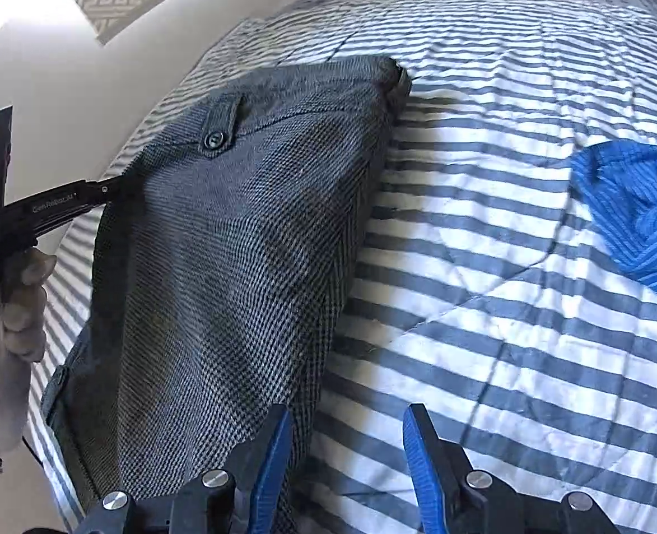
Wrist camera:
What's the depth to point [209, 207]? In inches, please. 8.8
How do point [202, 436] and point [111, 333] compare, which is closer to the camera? point [202, 436]
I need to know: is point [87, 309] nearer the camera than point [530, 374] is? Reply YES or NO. NO.
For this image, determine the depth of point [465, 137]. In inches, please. 9.2
